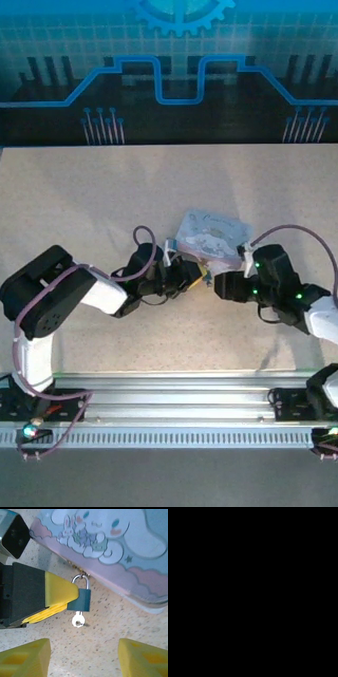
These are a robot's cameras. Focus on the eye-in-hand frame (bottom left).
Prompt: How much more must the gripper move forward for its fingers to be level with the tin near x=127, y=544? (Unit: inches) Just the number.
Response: 1.7

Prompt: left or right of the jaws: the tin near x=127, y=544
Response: right

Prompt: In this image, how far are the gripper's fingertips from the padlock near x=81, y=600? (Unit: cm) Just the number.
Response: 5.9

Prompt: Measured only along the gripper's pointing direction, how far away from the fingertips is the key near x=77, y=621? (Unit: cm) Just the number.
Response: 5.5

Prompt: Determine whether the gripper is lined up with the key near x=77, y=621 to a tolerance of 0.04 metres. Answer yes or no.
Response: Yes.

